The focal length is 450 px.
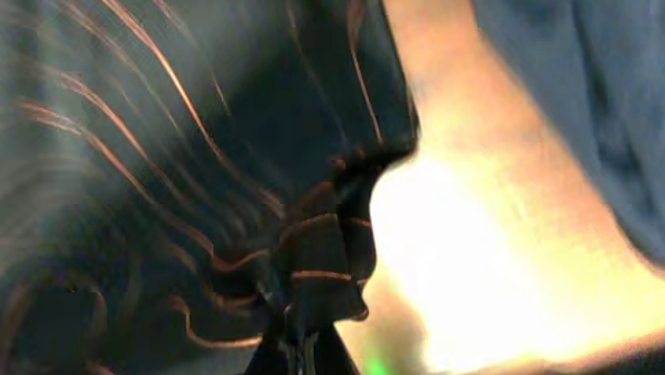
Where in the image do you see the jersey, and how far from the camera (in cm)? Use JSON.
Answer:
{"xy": [68, 146], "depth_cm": 16.1}

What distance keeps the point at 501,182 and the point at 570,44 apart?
6.9cm

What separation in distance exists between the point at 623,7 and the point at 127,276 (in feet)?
0.665

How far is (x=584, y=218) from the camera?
0.667ft

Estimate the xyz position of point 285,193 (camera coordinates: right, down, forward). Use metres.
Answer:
(-0.019, 0.002, 0.180)

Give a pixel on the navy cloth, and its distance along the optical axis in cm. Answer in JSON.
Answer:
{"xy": [606, 64], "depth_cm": 13.4}

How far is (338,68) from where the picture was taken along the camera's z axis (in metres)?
0.157

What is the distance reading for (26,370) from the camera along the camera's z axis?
0.210 meters

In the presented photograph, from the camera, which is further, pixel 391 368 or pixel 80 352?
pixel 391 368

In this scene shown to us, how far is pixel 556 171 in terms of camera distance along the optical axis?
0.622ft

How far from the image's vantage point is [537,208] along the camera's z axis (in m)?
0.198

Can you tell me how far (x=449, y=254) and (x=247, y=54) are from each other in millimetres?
124

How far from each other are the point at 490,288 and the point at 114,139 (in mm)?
180

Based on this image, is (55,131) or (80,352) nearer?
(55,131)

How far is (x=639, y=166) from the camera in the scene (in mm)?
151

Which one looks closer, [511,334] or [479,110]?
[479,110]

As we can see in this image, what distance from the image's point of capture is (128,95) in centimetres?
15.5

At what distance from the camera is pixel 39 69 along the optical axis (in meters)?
0.146

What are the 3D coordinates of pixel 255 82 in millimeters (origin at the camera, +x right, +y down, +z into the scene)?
(-28, -37, 157)
